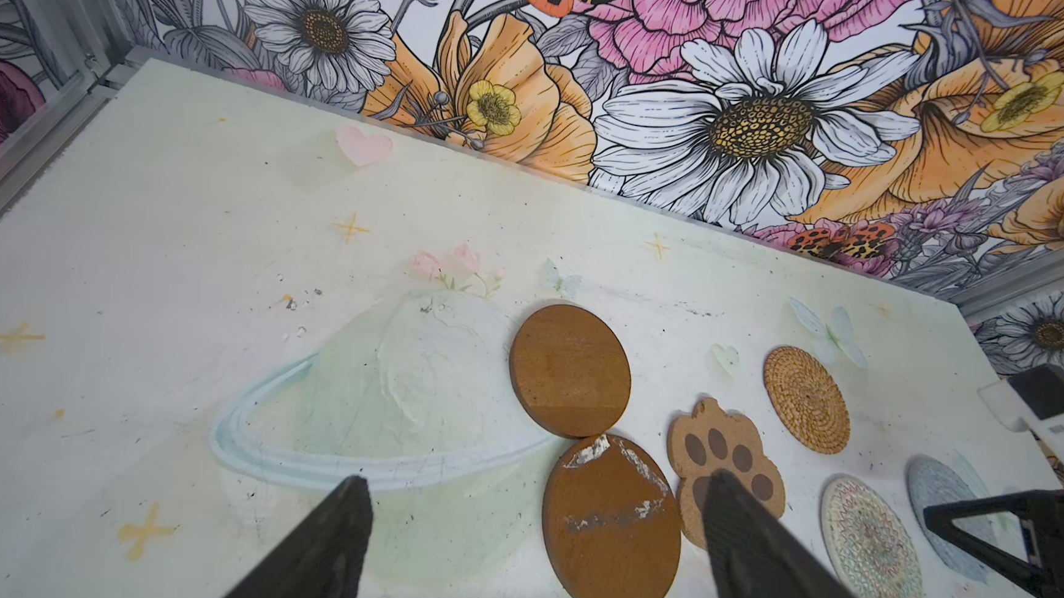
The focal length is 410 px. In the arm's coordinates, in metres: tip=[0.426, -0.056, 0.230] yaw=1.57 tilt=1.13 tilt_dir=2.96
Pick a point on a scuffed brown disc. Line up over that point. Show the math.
Scuffed brown disc: at (610, 507)
Where the gripper would land: (417, 558)
Error right in the picture ≈ 0.133 m
Error up in the picture ≈ 0.030 m
Picture right, in the arm's axes = (cos(yaw), sin(yaw)) = (cos(1.57), sin(1.57)) = (0.001, 1.000)
Picture up, in the arm's axes = (-sin(yaw), cos(yaw)) = (-1.000, 0.001)
Move = error right * picture right + error up * picture up = 0.133 * (0.001, 1.000) + 0.030 * (-1.000, 0.001) = (-0.030, 0.133) m
Target = tip + move = (0.426, -0.056) + (-0.030, 0.133) = (0.396, 0.077) m
Length of the move = sqrt((-0.030)^2 + 0.133^2) = 0.136 m
Lined up before moving (within 0.02 m)? 0.136 >= 0.02, so no
